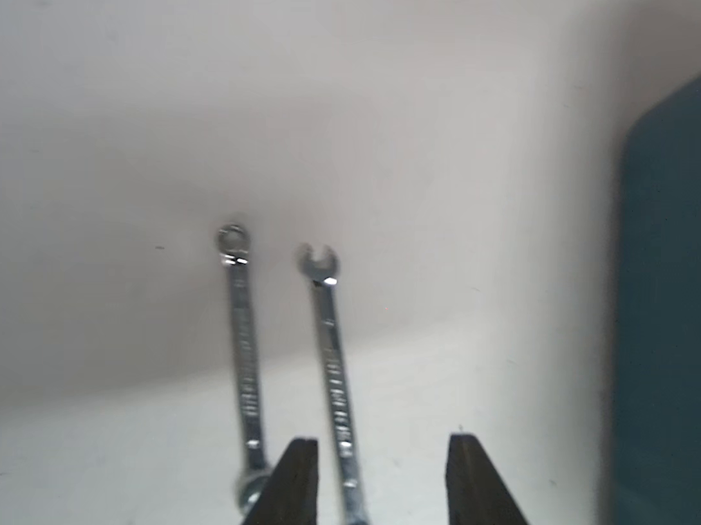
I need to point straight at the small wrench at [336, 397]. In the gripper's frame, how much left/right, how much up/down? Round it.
Go 2 cm left and 5 cm down.
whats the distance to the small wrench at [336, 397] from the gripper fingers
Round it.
My estimate: 7 cm.
